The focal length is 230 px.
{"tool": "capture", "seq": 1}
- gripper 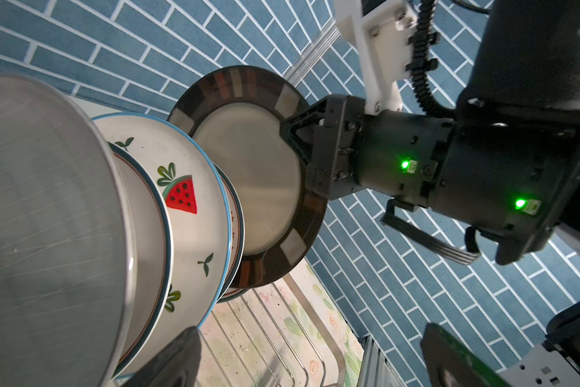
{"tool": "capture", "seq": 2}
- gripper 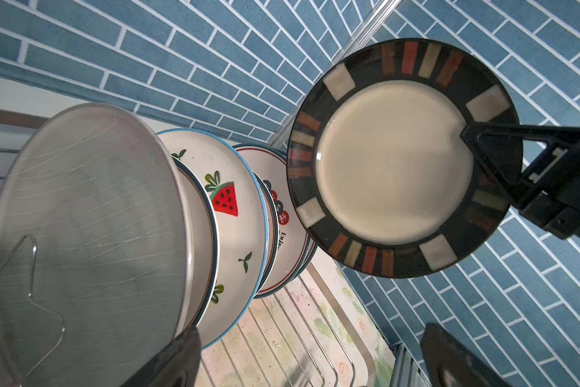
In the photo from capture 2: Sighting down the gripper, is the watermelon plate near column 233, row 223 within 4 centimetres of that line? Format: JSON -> {"estimate": false}
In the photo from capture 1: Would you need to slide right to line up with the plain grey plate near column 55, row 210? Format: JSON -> {"estimate": false}
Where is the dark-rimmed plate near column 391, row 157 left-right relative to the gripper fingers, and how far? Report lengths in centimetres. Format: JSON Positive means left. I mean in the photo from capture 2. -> {"left_cm": -9.3}
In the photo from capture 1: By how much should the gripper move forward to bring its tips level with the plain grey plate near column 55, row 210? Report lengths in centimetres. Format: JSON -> {"estimate_cm": 5.7}
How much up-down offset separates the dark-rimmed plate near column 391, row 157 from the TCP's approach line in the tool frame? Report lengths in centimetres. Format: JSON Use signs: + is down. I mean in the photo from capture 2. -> {"down_cm": -1.7}
